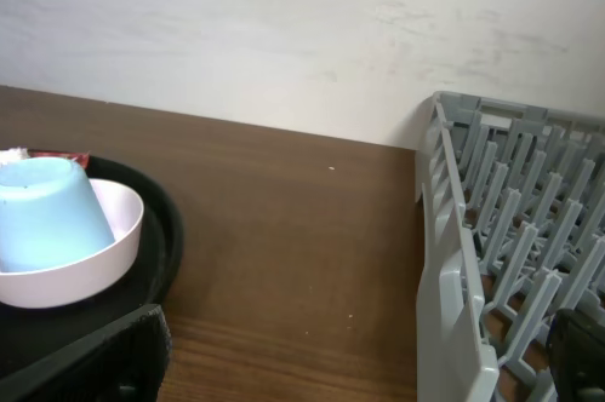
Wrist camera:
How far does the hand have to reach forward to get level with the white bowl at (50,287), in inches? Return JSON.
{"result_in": 5.4}

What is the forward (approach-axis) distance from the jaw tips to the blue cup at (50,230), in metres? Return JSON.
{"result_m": 0.152}

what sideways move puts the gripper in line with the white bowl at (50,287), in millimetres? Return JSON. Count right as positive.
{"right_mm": -207}

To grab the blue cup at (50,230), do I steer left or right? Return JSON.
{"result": "left"}

